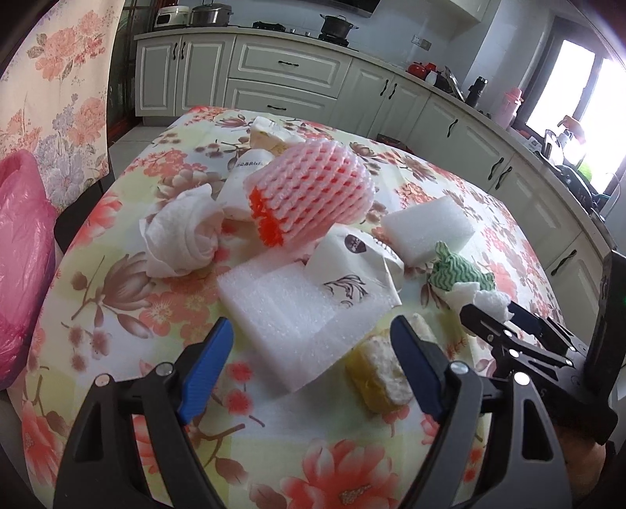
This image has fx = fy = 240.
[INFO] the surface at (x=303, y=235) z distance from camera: 6 inches
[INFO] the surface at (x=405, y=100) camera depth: 51 inches
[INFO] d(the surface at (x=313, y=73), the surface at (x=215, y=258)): 61 inches
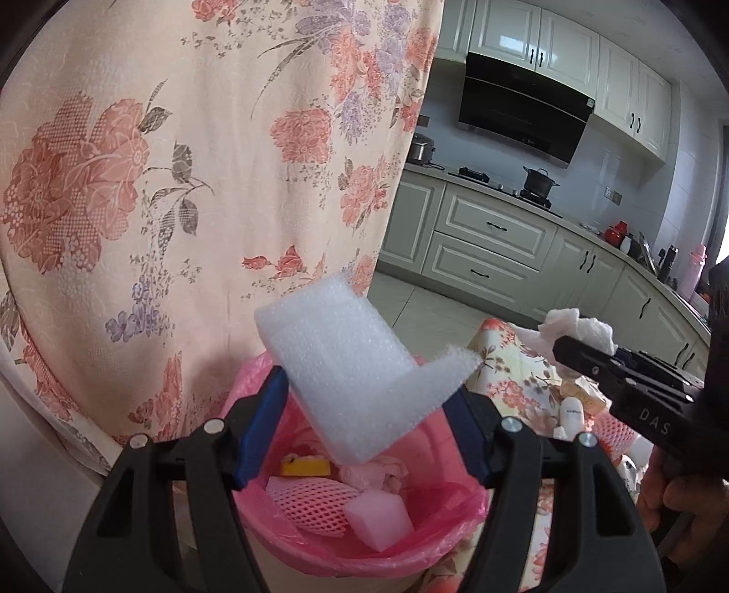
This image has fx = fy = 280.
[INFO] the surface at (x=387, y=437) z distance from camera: 4 inches
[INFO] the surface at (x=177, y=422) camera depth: 7 inches
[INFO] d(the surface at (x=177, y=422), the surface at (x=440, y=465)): 11 inches
